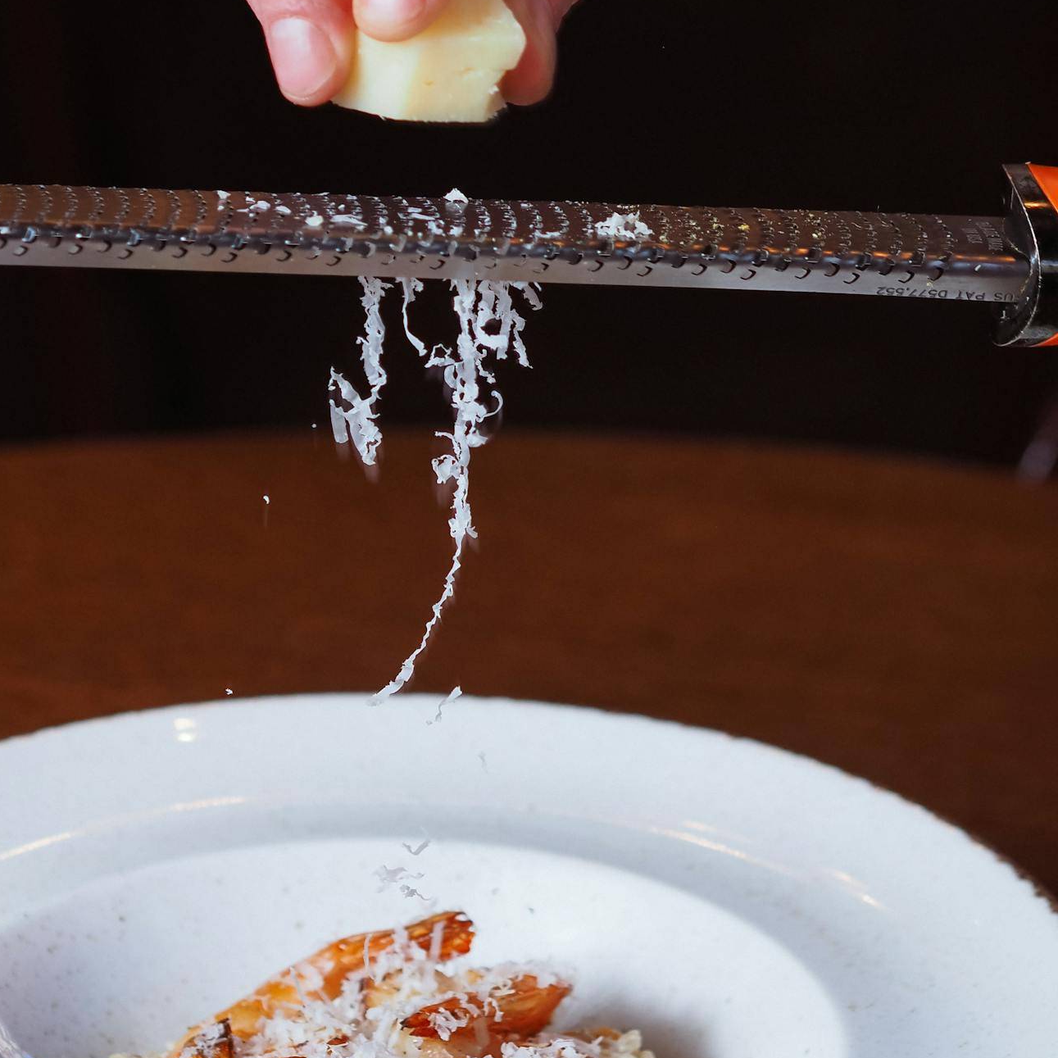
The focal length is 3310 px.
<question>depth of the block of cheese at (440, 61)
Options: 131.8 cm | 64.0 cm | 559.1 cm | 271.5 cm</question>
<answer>64.0 cm</answer>
